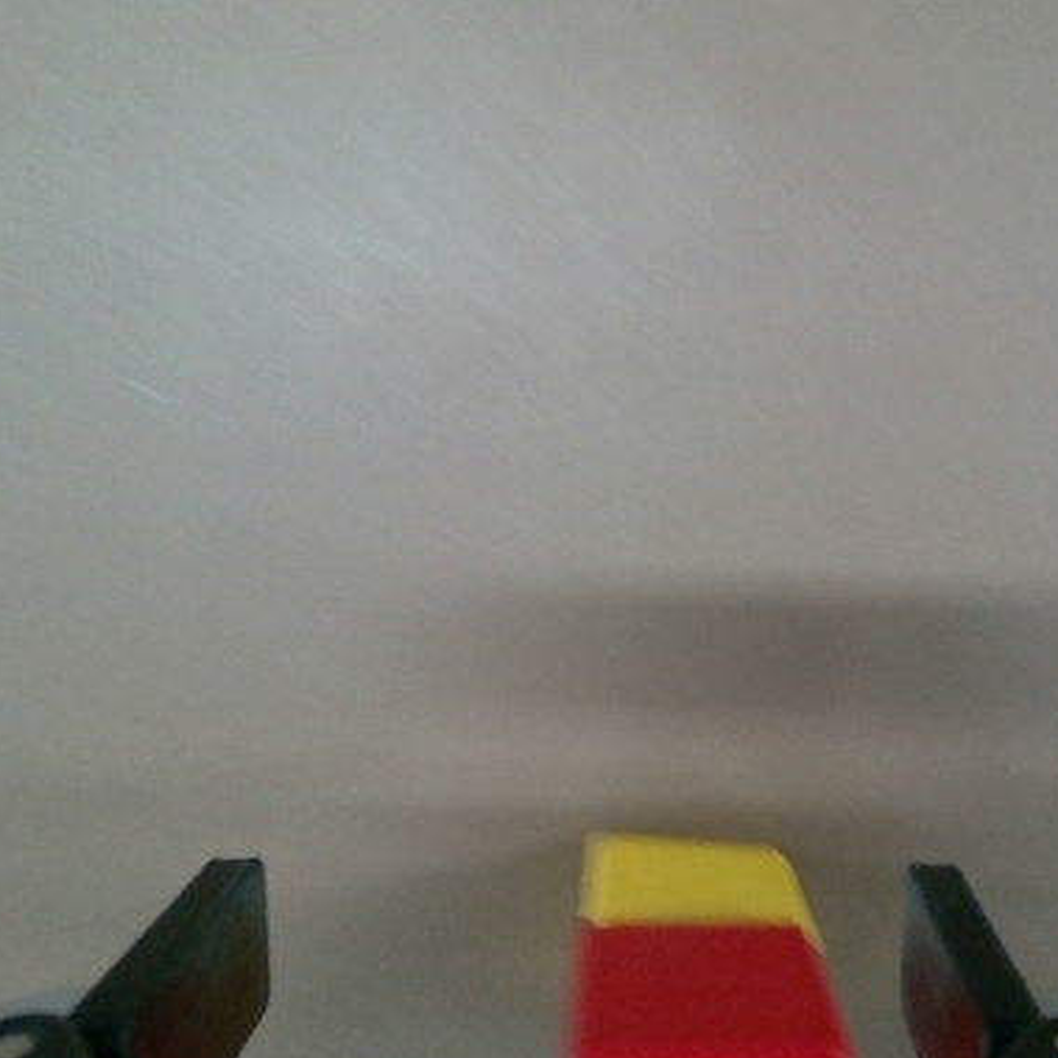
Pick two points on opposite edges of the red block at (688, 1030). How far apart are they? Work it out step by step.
True size ≈ 4.7 cm
Edges: (573, 1030), (844, 1030)
Size in the image = 844 − 573 = 271 px
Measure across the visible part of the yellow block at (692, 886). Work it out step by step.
True size ≈ 5.3 cm
Edges: (580, 878), (803, 895)
Size in the image = √((803 − 580)² + (895 − 878)²) = 224 px
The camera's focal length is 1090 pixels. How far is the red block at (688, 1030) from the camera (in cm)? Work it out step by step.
Depth = focal length × true size ÷ size in the image = 1090 × 4.7 ÷ 271 = 18.9 cm
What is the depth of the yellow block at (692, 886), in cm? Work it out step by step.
Depth = focal length × true size ÷ size in the image = 1090 × 5.3 ÷ 224 = 25.8 cm
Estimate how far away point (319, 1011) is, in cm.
27.7
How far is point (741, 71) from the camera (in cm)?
26.2
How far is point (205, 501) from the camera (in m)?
0.265
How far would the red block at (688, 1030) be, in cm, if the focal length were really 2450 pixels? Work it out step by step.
Depth = focal length × true size ÷ size in the image = 2450 × 4.7 ÷ 271 = 42.5 cm
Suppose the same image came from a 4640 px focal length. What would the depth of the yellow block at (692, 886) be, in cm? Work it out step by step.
Depth = focal length × true size ÷ size in the image = 4640 × 5.3 ÷ 224 = 109.8 cm
